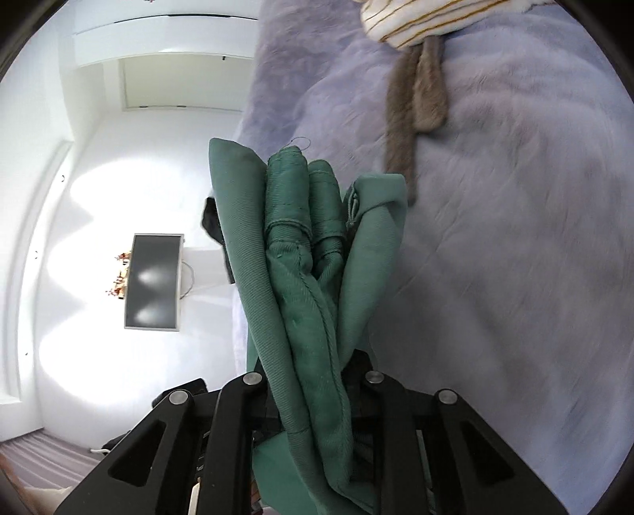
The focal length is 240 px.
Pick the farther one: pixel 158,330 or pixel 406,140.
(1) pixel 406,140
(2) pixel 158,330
2

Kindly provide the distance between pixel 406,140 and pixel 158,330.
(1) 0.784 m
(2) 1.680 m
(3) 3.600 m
2

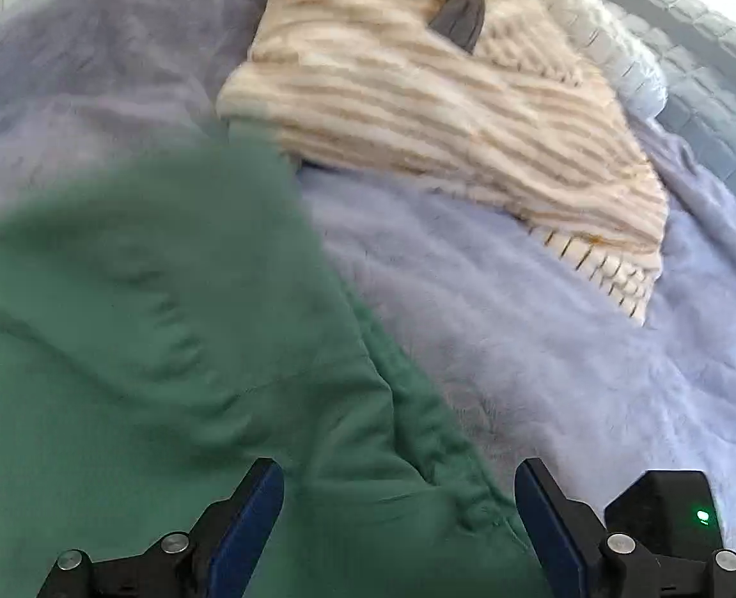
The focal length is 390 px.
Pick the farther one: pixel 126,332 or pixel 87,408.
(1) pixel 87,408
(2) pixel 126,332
2

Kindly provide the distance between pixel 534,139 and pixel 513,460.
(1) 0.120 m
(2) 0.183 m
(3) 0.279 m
3

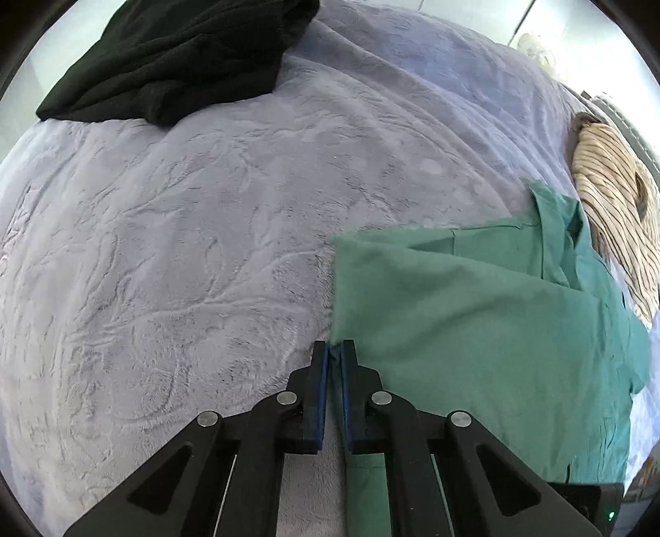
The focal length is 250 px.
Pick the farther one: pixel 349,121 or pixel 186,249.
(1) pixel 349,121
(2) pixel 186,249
1

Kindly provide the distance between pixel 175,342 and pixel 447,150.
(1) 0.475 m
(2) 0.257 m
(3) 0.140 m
2

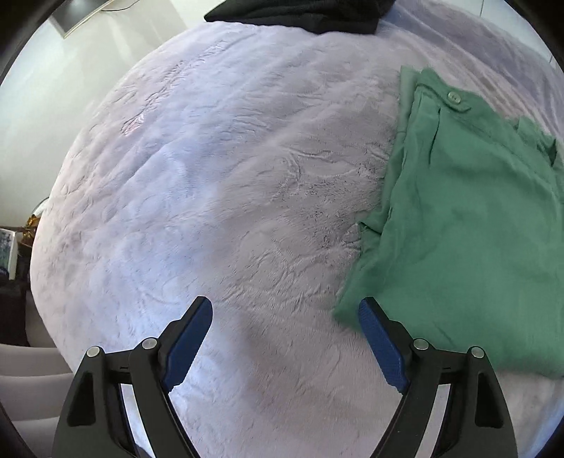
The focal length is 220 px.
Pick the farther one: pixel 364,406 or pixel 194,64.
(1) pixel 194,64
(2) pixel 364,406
1

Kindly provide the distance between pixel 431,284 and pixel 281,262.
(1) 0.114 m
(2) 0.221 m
1

